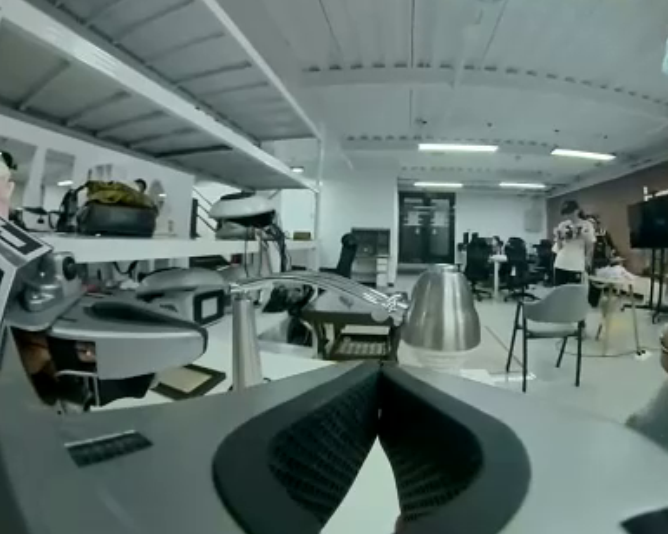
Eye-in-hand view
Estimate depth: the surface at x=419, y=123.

about 336 centimetres

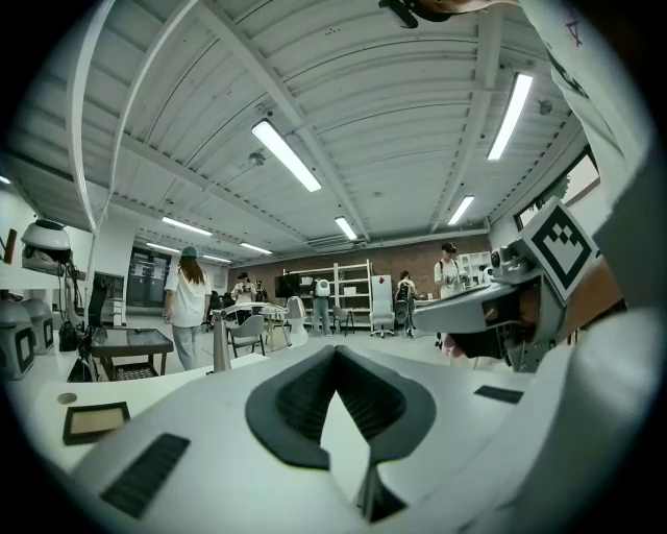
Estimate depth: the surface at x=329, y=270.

about 478 centimetres

